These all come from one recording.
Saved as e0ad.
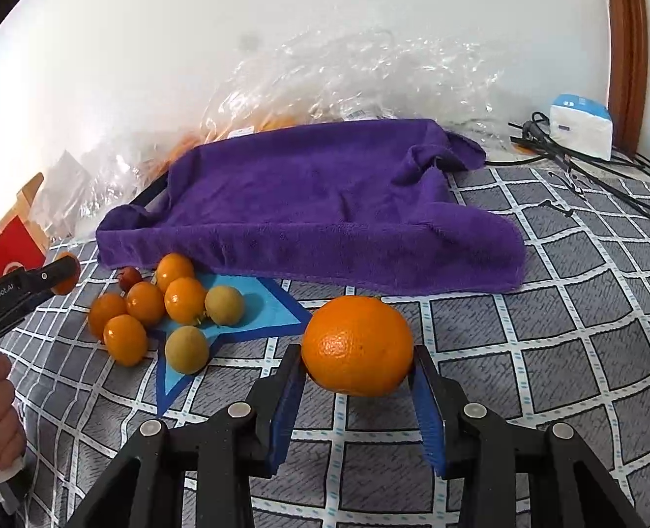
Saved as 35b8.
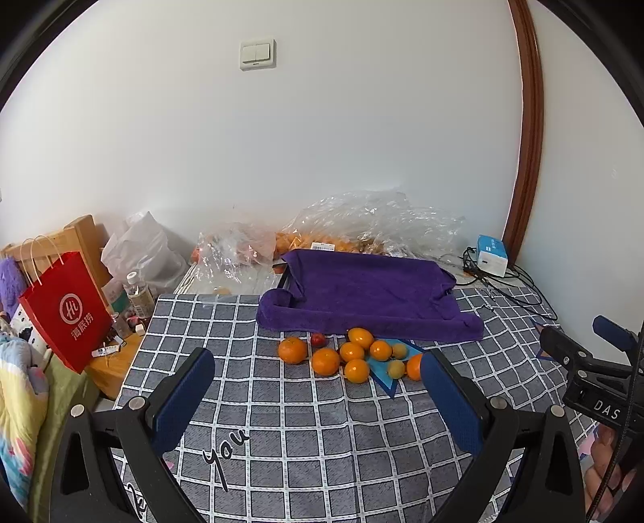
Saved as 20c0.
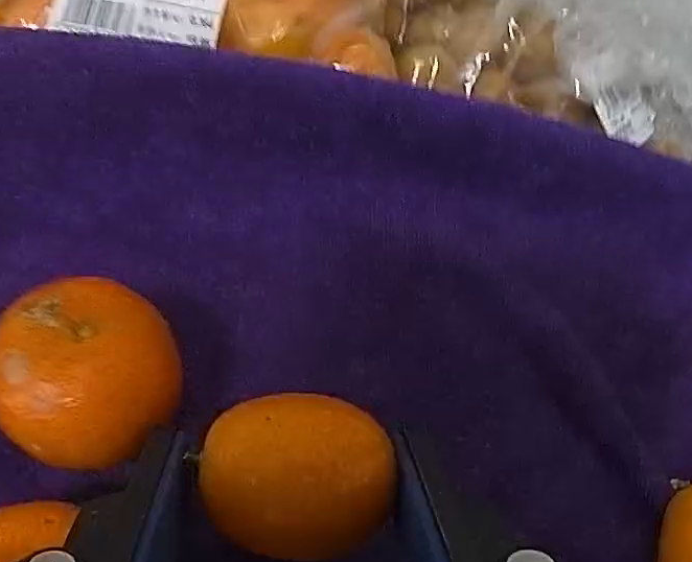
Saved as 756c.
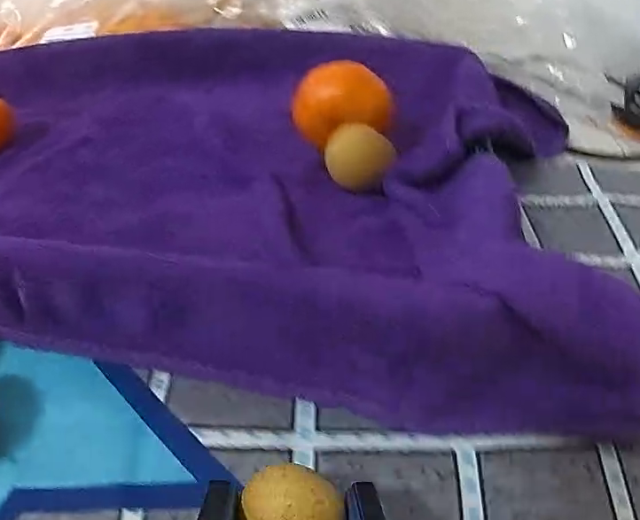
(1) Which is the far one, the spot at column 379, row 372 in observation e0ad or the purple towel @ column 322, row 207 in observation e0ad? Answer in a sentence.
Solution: That would be the purple towel @ column 322, row 207 in observation e0ad.
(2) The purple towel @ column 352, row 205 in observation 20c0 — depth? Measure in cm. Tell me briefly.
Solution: Approximately 18.4 cm.
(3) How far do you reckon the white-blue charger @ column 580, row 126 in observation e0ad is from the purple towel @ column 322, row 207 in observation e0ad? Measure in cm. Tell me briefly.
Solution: Best guess: 32.9 cm.
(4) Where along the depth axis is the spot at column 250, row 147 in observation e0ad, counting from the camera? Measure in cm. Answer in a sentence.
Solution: The spot at column 250, row 147 in observation e0ad sits about 36.4 cm away.
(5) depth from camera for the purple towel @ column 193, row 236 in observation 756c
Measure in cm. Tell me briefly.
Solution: 19.3 cm or so.
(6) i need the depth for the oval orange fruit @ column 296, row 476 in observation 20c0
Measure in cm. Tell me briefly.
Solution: Roughly 10.0 cm from the viewpoint.
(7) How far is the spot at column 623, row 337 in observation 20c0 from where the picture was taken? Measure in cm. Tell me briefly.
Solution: Somewhere near 18.8 cm.
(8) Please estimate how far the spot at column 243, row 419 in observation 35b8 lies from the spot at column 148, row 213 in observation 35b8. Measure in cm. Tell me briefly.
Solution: roughly 53.4 cm
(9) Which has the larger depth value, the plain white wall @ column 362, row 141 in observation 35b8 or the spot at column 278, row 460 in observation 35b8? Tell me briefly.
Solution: Farther: the plain white wall @ column 362, row 141 in observation 35b8
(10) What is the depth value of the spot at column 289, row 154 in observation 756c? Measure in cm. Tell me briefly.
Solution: 23.6 cm or so.
